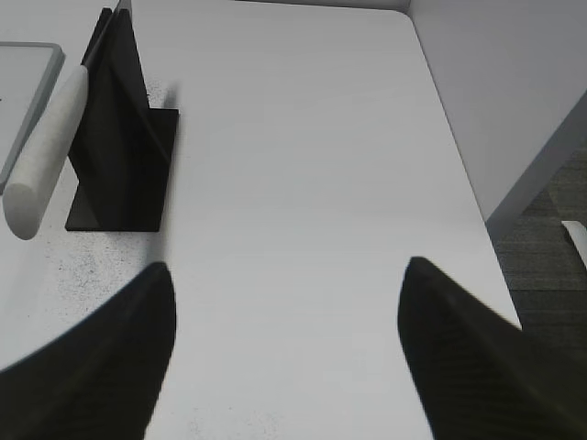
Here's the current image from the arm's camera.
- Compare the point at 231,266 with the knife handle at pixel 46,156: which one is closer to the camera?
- Closer: the knife handle at pixel 46,156
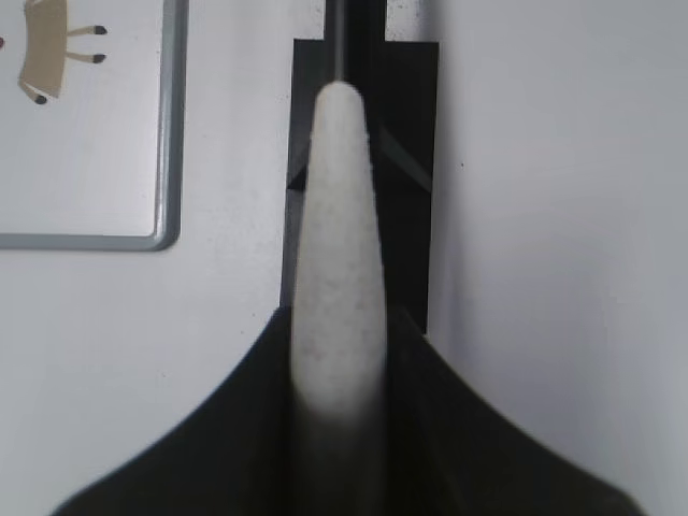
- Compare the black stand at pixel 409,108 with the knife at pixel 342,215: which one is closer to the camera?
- Closer: the knife
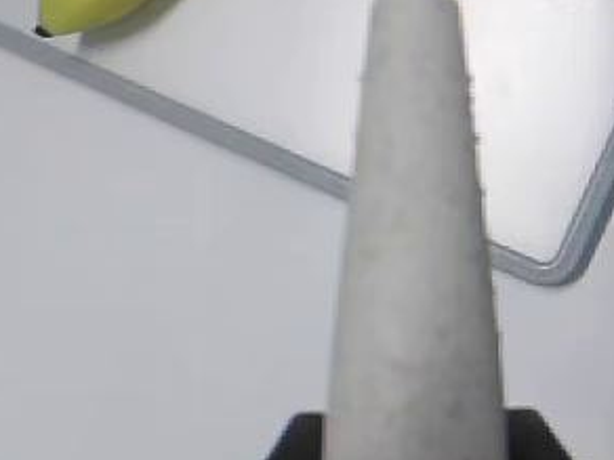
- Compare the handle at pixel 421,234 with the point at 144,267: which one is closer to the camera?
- Closer: the handle at pixel 421,234
